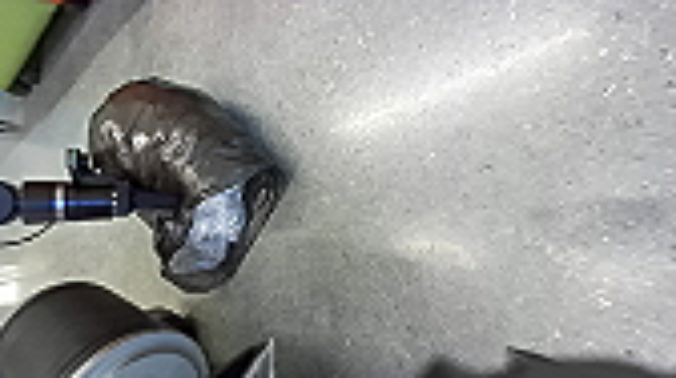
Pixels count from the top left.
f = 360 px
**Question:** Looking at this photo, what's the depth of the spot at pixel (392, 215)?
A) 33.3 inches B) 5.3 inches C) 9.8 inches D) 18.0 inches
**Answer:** D

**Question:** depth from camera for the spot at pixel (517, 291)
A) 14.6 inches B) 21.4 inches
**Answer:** A

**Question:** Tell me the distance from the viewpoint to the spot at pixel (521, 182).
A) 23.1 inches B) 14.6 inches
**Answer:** B

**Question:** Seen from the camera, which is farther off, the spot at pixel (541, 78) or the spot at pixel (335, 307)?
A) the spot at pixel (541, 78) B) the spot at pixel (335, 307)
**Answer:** B

